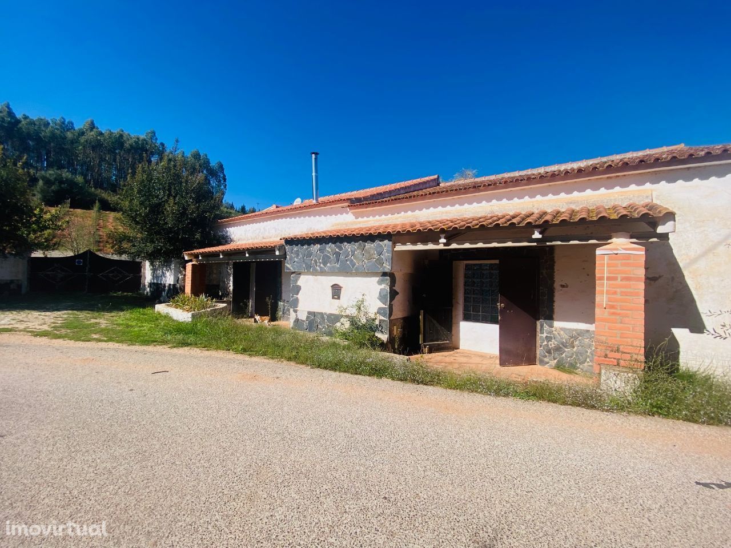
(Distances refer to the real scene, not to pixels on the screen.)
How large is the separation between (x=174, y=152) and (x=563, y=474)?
19.2m

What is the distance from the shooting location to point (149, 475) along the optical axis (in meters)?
2.64

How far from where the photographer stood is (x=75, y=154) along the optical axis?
47.2 metres

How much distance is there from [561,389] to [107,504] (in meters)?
4.89

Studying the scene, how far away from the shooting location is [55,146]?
45.6 m

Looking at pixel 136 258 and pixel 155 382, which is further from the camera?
pixel 136 258

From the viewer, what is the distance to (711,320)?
18.5ft

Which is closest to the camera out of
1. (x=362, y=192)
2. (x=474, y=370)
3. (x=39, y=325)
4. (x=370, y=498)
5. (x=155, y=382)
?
(x=370, y=498)

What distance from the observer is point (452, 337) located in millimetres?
8852

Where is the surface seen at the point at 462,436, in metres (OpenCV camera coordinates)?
(0.97, 1.62, 3.42)

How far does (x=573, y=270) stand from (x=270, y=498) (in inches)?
274

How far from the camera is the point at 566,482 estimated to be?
8.73ft

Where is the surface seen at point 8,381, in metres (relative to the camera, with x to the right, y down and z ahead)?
(-5.13, 1.55, 4.93)

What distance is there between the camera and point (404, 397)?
182 inches

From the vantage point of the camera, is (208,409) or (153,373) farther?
(153,373)

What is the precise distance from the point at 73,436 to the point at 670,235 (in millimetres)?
8880

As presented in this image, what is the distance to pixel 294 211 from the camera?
43.0 ft

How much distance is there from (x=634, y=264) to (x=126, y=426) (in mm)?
6548

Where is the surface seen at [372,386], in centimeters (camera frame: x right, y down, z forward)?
(11, 167, 509)

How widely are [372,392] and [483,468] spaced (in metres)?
2.16

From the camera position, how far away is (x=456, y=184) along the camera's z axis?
12016 mm

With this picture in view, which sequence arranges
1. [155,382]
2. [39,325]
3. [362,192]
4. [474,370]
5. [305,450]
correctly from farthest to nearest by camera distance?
1. [362,192]
2. [39,325]
3. [474,370]
4. [155,382]
5. [305,450]

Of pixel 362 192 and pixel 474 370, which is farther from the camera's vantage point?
pixel 362 192
